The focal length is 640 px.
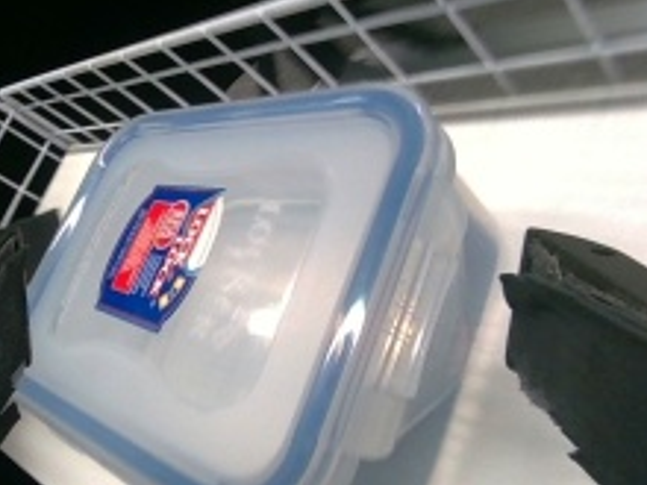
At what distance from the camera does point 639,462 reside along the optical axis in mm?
79

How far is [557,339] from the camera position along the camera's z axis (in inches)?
3.56

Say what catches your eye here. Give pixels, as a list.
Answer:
- wire basket (298, 33)

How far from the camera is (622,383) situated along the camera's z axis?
8.0 centimetres

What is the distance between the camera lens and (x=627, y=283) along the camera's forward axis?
84 mm

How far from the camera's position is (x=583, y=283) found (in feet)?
0.286
